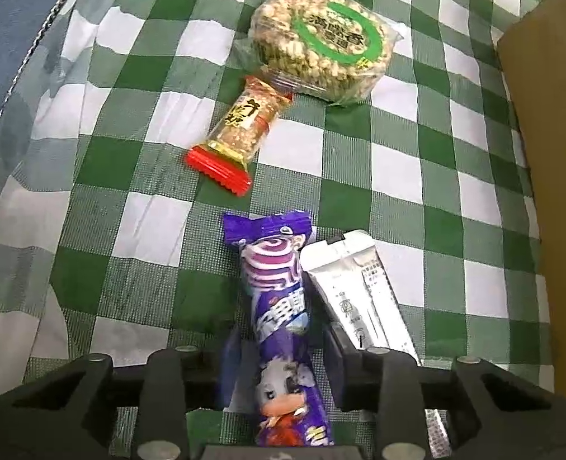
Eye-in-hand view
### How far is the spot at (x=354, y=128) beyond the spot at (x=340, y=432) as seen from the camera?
approximately 6.5 centimeters

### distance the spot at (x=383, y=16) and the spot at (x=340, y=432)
approximately 27.3 centimeters

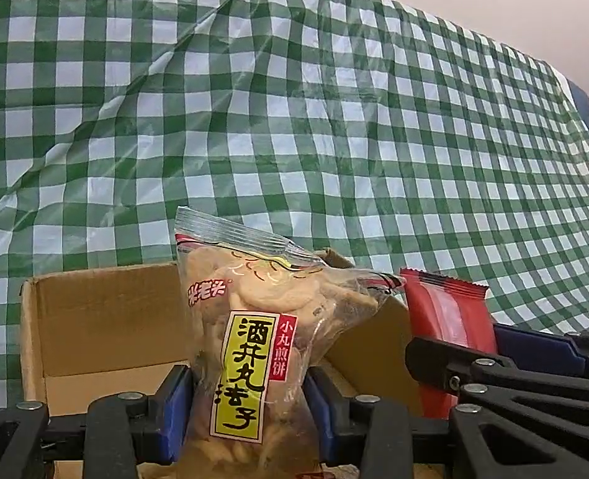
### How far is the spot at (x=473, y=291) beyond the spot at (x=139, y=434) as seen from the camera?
approximately 12.8 centimeters

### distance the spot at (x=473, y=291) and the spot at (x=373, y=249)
approximately 41.8 centimeters

